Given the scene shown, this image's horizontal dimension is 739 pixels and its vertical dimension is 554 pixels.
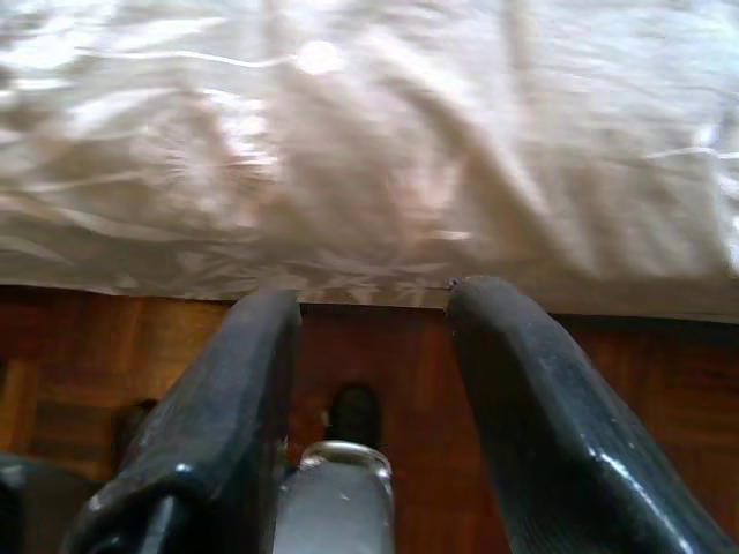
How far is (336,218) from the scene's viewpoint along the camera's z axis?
28.7 cm

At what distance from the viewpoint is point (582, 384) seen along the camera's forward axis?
0.201 feet

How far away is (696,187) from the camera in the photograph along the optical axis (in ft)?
0.812

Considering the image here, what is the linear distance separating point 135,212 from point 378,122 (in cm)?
16.9

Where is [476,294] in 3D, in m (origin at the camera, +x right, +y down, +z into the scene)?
(0.021, 0.004, 0.088)

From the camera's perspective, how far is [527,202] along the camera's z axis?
0.851 feet

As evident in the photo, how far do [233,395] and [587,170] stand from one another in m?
0.245

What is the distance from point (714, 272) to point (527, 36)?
0.583 ft

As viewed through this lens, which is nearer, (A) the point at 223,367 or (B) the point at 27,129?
(A) the point at 223,367

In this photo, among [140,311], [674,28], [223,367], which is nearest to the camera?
[223,367]

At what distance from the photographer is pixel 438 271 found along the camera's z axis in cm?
32.6

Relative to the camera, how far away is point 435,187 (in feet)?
0.865

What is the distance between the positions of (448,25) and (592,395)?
23.8 centimetres

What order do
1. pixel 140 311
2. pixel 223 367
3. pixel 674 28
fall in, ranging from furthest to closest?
pixel 140 311
pixel 674 28
pixel 223 367

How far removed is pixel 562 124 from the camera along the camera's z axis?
0.802 feet

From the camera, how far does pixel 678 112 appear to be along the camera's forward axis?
0.240m

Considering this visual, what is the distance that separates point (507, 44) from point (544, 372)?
231 millimetres

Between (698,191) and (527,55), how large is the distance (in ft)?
0.390

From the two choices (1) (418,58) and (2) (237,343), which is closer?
(2) (237,343)

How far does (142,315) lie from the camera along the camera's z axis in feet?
2.347

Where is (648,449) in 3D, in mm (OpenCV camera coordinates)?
(37, 23, 59)

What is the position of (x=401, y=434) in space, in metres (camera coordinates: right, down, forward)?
(0.054, 0.242, 0.689)

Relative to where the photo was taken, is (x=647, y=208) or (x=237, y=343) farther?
(x=647, y=208)
